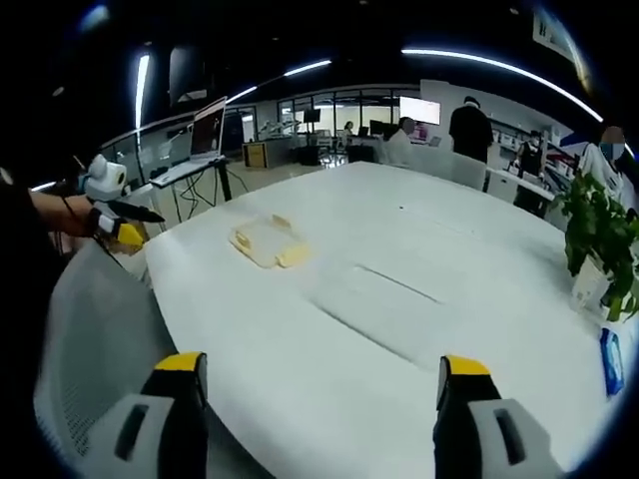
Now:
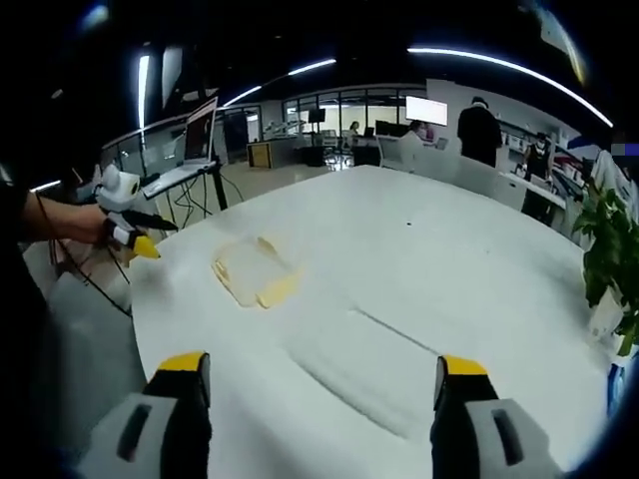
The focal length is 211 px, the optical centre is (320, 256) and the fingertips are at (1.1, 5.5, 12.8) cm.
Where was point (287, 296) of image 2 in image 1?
[301, 260]
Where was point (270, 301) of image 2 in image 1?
[288, 262]
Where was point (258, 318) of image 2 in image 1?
[277, 276]
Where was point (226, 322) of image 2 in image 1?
[249, 280]
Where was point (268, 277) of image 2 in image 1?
[285, 245]
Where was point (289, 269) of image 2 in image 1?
[299, 241]
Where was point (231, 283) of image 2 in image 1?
[251, 250]
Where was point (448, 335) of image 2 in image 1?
[444, 289]
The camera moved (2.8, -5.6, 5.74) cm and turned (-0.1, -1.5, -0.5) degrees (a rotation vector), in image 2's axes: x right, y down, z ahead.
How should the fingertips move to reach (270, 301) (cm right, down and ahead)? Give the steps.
Match in image 1: (288, 262)
Lens distortion: small
Corrected for the turn = (288, 262) rotated by (0.1, 1.5, 0.5) degrees = (294, 261)
Disparity in y = 261 - 301 = -40 px
Pixels from centre = 261 - 256 = 5 px
Depth = (focal length * move down - pixels from centre * move ahead) / disparity = (211 * (-5.6) - 5 * 5.74) / (-40) = (-1181.6 - 28.7) / (-40) = -1210.3 / (-40) = 30.3 cm
Right of the camera ~ -7.4 cm
Down from the camera ~ 6.7 cm
From the fingertips = (right, down, depth) - fingertips = (-7.4, 6.7, 30.3) - (1.1, 5.5, 12.8) = (-8.5, 1.2, 17.5) cm
Between the fingers? no
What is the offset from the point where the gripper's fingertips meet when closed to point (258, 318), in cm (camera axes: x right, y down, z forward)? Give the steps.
Match in image 1: (277, 276)
Lens distortion: too large to triangulate
Depth ~ 27.5 cm
Right of the camera ~ -8.6 cm
Down from the camera ~ 8.6 cm
From the fingertips = (right, down, depth) - fingertips = (-8.6, 8.6, 27.5) - (1.1, 5.5, 12.8) = (-9.7, 3.1, 14.7) cm
Between the fingers? no
